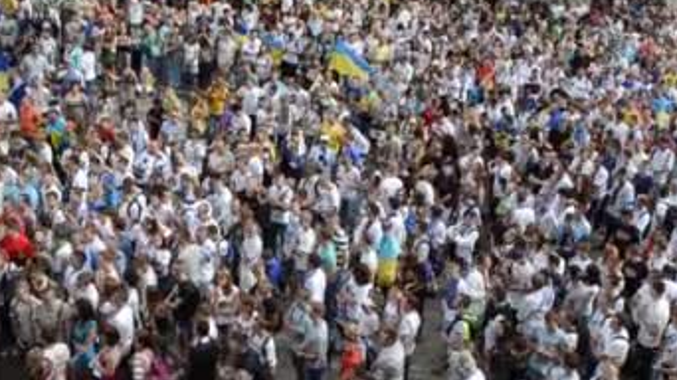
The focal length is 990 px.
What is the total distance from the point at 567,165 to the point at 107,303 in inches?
324

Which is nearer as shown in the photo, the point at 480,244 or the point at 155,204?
the point at 155,204

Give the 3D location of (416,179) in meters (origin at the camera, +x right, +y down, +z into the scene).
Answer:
(1.11, -0.15, 14.18)

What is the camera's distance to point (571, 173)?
1503 cm

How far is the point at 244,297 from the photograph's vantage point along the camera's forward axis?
33.3 ft

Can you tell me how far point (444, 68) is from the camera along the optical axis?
774 inches

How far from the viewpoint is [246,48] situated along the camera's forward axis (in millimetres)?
20220

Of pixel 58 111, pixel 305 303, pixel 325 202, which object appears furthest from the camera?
pixel 58 111

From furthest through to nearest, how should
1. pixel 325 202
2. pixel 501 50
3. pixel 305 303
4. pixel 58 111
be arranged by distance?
pixel 501 50 > pixel 58 111 > pixel 325 202 > pixel 305 303

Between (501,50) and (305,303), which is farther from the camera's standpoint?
(501,50)

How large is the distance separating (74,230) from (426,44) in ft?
36.9

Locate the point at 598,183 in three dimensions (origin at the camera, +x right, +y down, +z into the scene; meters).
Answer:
(3.88, -0.10, 15.08)

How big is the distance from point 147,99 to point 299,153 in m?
4.66

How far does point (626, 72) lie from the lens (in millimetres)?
20770

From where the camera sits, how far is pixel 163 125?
51.5ft

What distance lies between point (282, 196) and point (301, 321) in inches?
123

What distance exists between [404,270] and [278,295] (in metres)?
1.63

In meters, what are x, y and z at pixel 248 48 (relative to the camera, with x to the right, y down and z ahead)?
(-1.85, -2.89, 20.22)

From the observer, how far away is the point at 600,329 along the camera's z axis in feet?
34.8

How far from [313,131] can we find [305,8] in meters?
8.17

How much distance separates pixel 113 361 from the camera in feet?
30.4

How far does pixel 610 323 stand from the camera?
10.3 meters

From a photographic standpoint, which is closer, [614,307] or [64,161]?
[614,307]
